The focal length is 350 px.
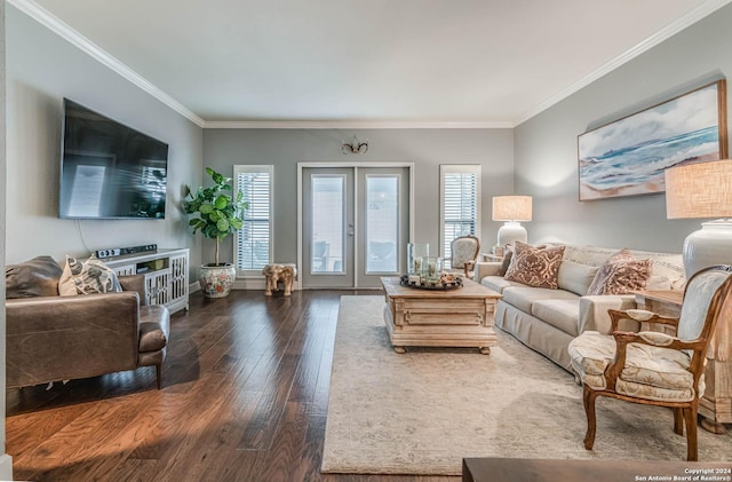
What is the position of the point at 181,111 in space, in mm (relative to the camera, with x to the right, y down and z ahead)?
(-2597, -1817, 4855)

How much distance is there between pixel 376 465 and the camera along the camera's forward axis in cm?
157

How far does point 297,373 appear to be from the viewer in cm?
256

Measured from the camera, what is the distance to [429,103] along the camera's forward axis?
4.69 m

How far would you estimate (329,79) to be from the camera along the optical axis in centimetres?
390

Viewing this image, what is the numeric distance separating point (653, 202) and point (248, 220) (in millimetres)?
5154

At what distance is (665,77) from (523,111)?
7.37 ft

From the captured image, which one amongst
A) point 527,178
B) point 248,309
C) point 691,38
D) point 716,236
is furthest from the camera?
point 527,178

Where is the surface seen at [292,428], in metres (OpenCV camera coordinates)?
(-0.40, 1.02, 1.87)

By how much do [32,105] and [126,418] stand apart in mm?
2493

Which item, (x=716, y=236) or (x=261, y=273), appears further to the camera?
(x=261, y=273)

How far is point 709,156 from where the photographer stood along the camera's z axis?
98.9 inches

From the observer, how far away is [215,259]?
5582 millimetres

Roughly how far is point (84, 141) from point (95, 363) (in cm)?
196

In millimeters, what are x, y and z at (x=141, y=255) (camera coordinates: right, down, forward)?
(-2334, 154, 3586)

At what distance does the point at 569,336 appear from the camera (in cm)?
253

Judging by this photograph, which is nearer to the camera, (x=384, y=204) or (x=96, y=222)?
(x=96, y=222)

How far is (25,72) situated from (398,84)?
3.32 metres

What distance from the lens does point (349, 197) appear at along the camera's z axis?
18.8ft

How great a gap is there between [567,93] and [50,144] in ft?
17.4

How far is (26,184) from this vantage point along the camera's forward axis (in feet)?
8.70

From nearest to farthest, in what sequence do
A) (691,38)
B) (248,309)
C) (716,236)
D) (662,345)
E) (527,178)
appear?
(662,345) → (716,236) → (691,38) → (248,309) → (527,178)
